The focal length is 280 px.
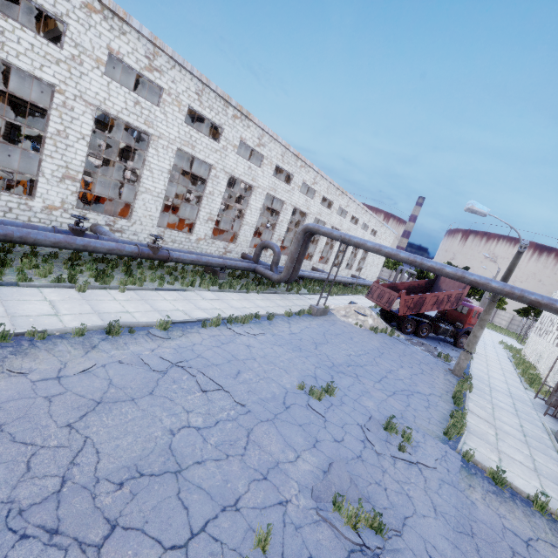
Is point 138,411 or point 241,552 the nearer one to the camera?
point 241,552

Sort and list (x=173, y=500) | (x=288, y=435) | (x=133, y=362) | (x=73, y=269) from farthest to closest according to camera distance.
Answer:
(x=73, y=269), (x=133, y=362), (x=288, y=435), (x=173, y=500)

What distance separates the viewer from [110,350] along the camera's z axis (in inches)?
283

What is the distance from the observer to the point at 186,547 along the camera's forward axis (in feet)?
12.2

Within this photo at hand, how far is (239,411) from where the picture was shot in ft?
21.7

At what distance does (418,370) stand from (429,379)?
0.75 meters

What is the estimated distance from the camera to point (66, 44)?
12102mm

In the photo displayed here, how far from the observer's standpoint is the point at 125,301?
10.3m

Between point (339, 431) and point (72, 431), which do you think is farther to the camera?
point (339, 431)

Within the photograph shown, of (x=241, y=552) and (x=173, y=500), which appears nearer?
(x=241, y=552)

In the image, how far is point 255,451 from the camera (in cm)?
566

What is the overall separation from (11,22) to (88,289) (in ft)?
35.7

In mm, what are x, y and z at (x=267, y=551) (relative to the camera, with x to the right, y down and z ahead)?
(-169, 3901, 3994)

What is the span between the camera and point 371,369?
12094mm

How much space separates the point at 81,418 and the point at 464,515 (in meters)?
7.91

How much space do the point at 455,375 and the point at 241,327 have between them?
1231 cm

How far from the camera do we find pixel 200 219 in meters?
20.5

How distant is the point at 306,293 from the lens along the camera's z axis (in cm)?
2291

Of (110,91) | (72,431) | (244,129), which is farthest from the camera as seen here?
(244,129)

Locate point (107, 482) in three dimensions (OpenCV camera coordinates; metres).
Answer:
(-2.55, 3.03, 4.15)

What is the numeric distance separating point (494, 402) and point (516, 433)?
2.86 metres

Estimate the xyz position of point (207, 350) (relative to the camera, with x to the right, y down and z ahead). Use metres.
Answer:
(-2.27, 2.27, 8.81)

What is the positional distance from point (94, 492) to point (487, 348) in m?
34.4
